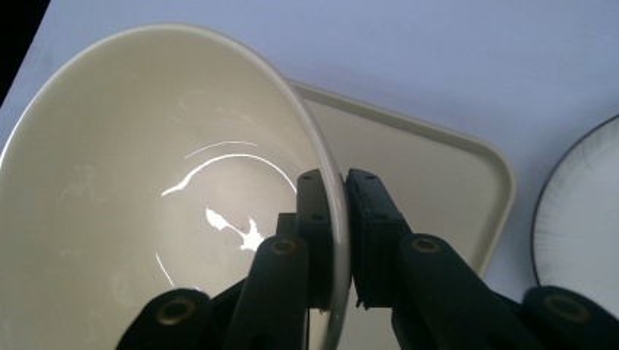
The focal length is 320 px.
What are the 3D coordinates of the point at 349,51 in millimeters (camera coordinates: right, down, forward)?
(35, -107, 275)

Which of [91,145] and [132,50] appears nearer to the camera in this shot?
[132,50]

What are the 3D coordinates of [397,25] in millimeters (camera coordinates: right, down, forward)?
(75, -126, 266)

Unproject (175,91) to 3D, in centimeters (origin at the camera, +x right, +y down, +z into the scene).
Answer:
(-5.4, -3.4, 12.8)

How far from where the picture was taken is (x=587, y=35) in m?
0.224

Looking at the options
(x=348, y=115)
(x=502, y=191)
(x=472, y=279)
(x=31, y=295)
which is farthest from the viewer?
(x=348, y=115)

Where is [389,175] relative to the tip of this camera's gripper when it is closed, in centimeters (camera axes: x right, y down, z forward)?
(5.4, -0.6, 13.6)

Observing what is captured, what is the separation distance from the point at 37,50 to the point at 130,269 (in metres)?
0.404

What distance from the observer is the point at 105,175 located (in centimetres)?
15.2

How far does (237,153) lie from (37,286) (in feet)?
0.328

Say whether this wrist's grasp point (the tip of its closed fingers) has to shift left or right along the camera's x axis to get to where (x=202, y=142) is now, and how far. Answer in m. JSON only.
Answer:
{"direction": "left", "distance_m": 0.061}

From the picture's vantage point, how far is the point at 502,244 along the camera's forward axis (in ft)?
0.724

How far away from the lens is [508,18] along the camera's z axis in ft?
0.790

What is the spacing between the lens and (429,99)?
0.250 m

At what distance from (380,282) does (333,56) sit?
0.243 m

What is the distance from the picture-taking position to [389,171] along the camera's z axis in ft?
0.816

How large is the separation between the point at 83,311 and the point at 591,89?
331 millimetres

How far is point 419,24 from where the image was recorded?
0.260 metres

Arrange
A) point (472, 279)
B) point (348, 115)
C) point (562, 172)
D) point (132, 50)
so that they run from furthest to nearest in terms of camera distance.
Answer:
point (348, 115) → point (562, 172) → point (132, 50) → point (472, 279)

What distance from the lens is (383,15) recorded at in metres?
0.271

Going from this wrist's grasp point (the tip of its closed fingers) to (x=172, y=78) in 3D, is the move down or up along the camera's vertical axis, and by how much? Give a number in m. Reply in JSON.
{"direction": "up", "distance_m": 0.043}

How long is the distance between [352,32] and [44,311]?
27.6 cm

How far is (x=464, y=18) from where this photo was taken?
250mm

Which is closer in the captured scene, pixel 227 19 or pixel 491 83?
pixel 491 83

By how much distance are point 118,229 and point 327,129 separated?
0.169 metres

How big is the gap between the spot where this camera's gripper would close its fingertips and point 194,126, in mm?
76

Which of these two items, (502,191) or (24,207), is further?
(502,191)
